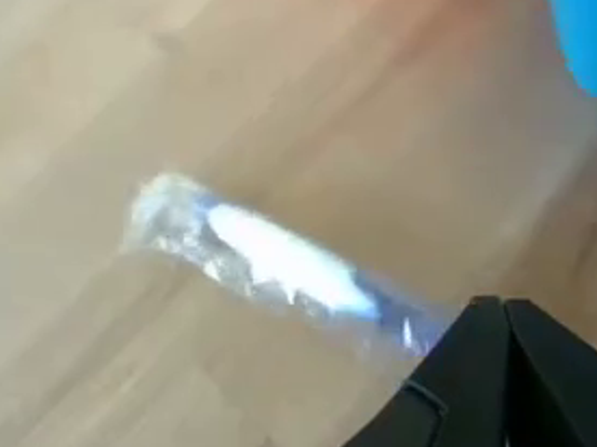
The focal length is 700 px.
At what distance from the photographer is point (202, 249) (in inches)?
8.95

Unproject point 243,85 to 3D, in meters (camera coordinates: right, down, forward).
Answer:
(-0.017, -0.046, 0.241)

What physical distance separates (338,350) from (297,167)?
0.060 m

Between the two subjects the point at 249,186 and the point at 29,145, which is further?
the point at 29,145

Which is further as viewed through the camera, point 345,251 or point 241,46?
point 241,46

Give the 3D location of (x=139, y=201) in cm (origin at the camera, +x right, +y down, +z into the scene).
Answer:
(-4.9, -0.7, 23.8)

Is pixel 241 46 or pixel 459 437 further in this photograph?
pixel 241 46

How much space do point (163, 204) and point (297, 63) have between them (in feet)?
0.208

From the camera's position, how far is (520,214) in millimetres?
204

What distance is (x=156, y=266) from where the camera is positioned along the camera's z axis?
0.229 m

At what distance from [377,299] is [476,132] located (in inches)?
2.40

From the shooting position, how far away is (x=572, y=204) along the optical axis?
0.660 ft

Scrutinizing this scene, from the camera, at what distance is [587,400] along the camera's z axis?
66mm

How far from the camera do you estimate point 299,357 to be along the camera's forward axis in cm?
20.9

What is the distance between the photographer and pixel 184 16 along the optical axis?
0.255 metres

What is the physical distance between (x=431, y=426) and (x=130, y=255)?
0.180 metres

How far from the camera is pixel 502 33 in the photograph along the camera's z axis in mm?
223

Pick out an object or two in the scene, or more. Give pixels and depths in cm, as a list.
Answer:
- wrapper [399,324]: 20.4 cm
- blue-and-white wrapped toothbrush [264,262]: 22.1 cm
